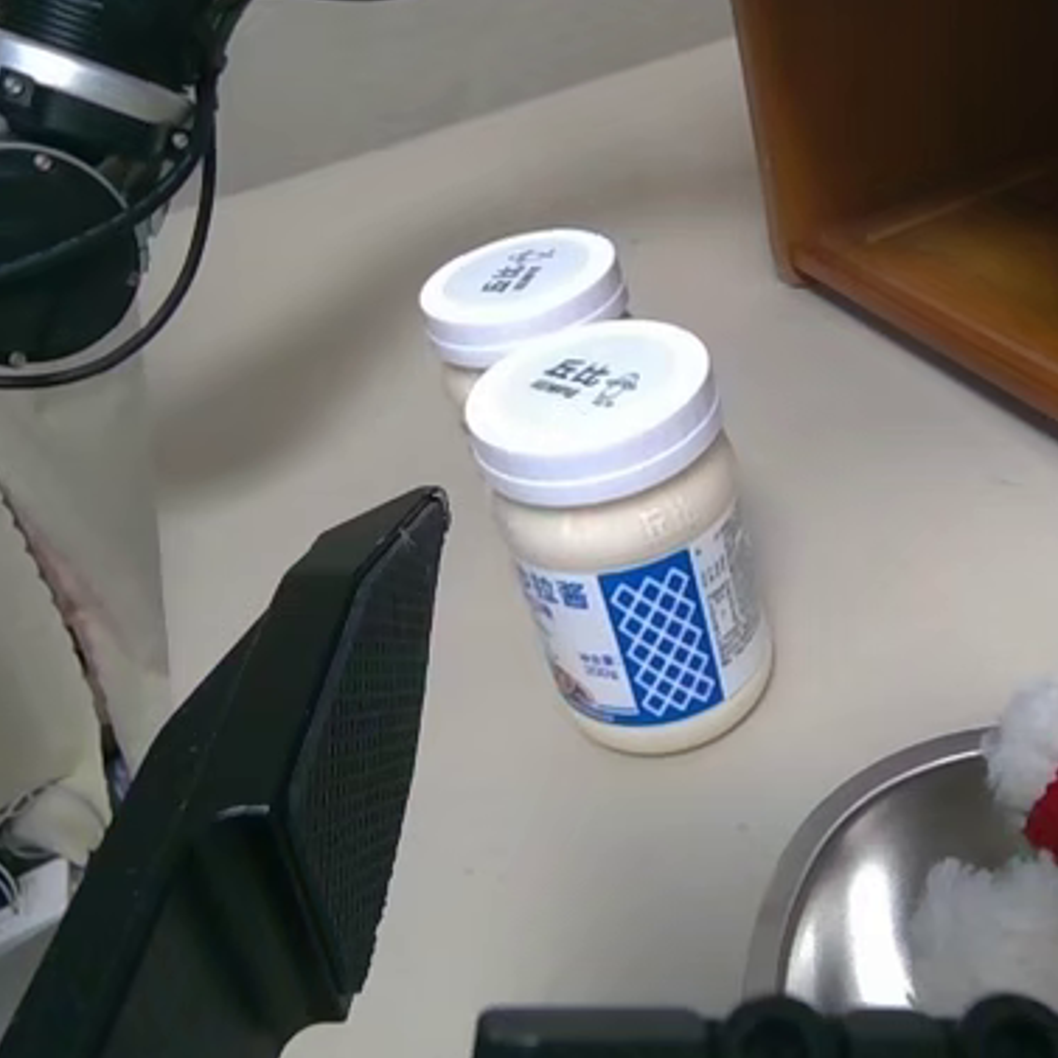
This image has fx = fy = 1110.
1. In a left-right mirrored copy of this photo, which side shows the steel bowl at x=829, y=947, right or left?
left
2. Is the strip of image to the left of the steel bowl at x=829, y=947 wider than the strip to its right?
yes
